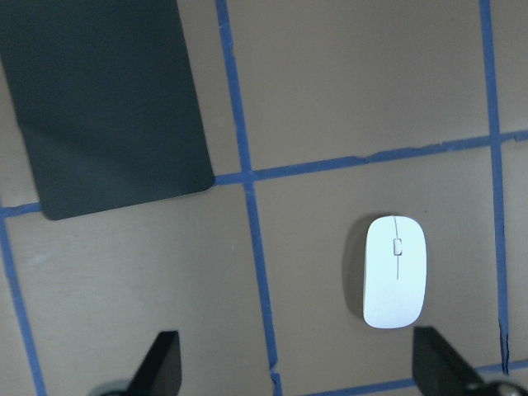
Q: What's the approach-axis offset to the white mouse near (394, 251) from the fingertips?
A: approx. 197 mm
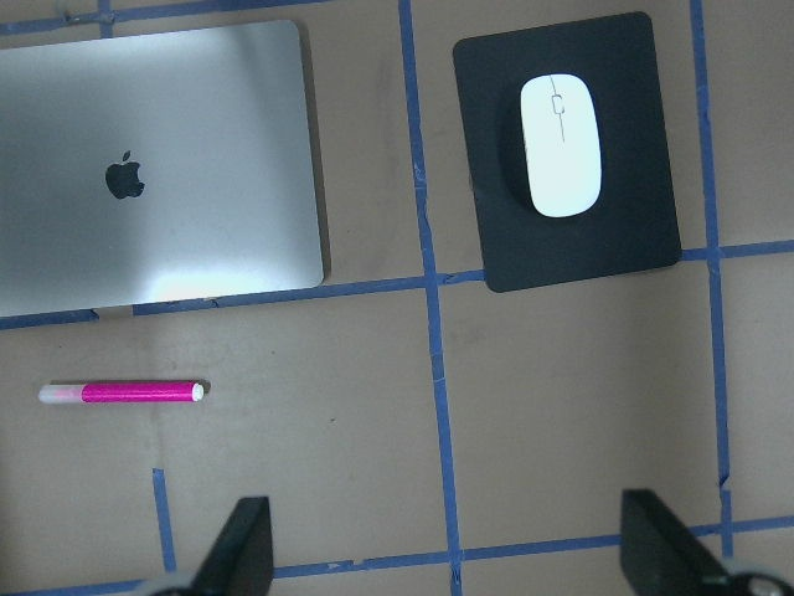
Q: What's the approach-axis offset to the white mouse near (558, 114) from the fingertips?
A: approx. 313 mm
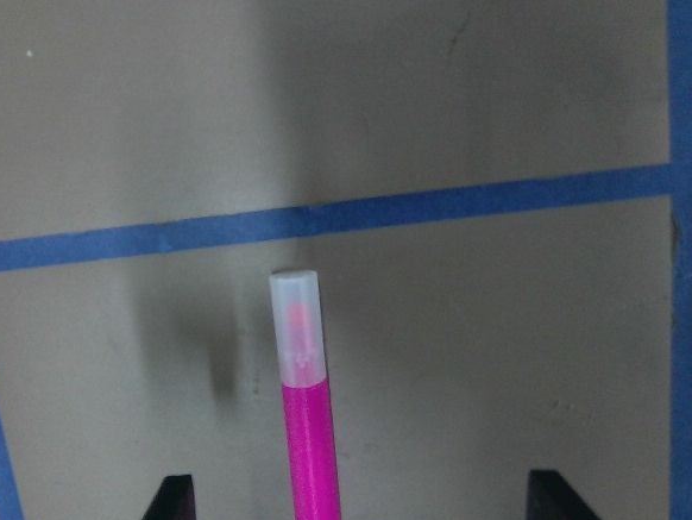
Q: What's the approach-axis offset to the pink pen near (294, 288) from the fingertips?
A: approx. 23 mm
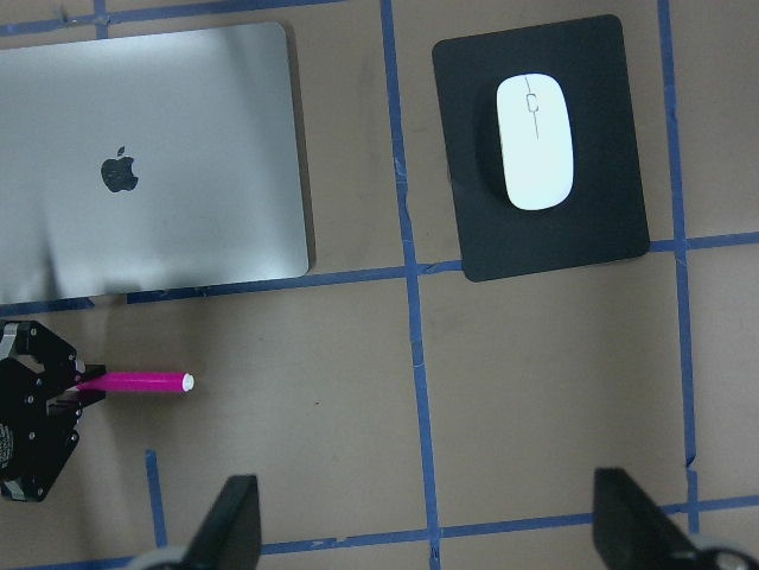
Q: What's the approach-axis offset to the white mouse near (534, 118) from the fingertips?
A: approx. 314 mm
